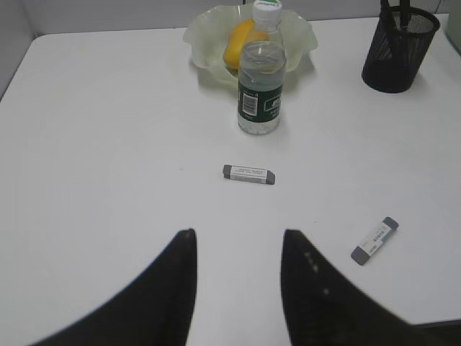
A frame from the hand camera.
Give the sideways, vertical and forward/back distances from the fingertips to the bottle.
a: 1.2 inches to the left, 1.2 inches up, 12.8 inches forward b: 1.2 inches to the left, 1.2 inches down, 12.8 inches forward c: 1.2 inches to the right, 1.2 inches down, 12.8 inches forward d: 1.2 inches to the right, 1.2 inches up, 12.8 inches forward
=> d
